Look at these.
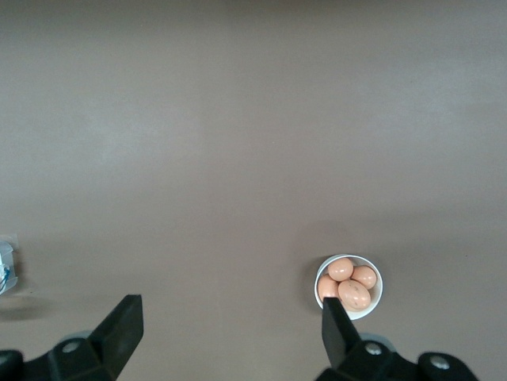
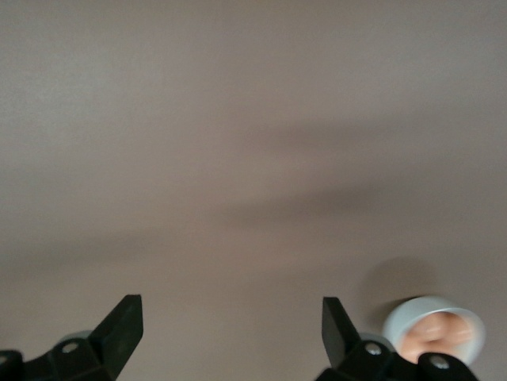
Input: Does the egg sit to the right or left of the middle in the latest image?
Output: right
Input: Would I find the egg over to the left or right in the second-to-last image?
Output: right
